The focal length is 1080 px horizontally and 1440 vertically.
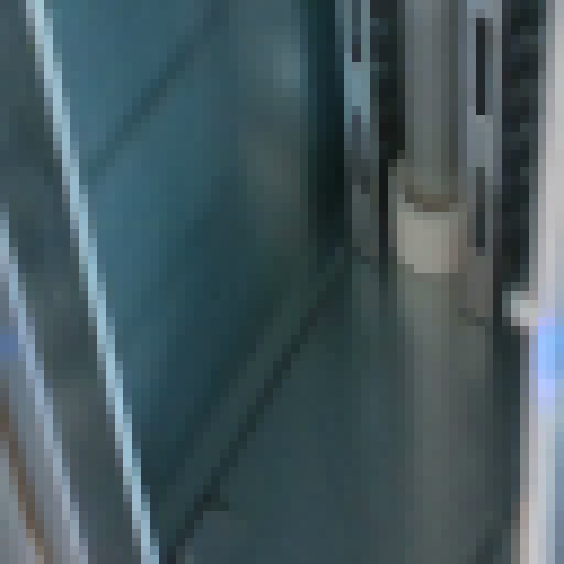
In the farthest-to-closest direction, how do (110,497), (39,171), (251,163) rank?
(251,163) → (110,497) → (39,171)

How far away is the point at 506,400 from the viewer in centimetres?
20.4

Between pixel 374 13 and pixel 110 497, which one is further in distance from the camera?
pixel 374 13

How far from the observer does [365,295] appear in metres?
0.220

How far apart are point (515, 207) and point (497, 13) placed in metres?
0.031

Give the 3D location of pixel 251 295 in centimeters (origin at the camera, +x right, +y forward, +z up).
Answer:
(-0.6, 20.3, -0.2)

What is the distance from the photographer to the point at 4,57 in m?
0.121

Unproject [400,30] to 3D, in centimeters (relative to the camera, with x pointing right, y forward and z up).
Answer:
(2.2, 19.9, 3.4)

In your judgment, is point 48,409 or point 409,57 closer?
point 48,409

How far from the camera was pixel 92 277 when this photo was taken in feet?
0.474

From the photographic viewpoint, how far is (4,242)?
5.09 inches

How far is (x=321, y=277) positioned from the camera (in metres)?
0.221

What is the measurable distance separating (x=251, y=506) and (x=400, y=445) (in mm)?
29

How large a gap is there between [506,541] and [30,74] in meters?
0.106

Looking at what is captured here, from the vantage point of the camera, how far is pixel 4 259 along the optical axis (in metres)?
0.130

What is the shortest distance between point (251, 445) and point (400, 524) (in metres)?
0.030

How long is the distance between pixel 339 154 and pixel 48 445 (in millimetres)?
90

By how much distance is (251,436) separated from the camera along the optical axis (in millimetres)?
205

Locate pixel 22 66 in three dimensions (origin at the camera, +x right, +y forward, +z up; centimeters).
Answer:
(-3.0, 12.4, 1.9)

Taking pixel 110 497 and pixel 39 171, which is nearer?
pixel 39 171

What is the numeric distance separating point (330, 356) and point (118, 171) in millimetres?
67

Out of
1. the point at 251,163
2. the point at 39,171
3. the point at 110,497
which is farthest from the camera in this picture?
the point at 251,163

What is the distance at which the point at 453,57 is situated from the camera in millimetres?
195
